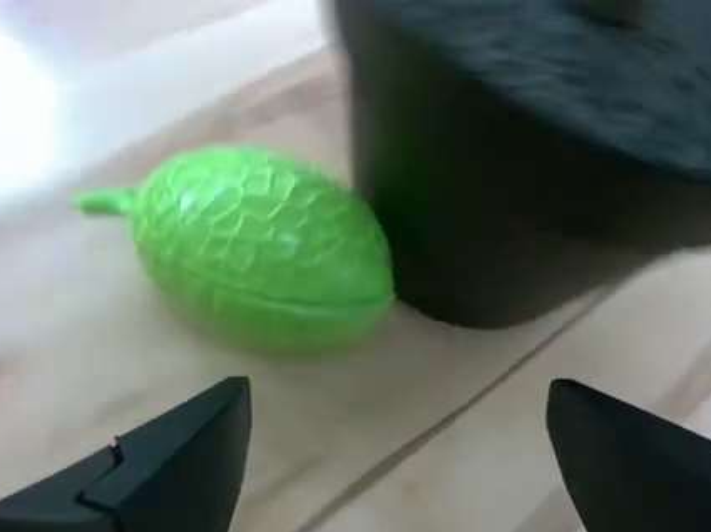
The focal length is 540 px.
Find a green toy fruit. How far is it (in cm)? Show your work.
Position in the image: (260, 251)
Edge pixels: (179, 306), (316, 168)
Apparent size = sqrt((316 - 179)**2 + (306 - 168)**2) = 194 px
Physical size ~ 5.4 cm
Distance from the camera = focal length * physical size / apparent size = 540 * 5.4 / 194 = 15.0 cm
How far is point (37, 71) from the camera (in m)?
0.20
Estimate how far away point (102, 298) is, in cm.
16.3
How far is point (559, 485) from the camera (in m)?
0.16
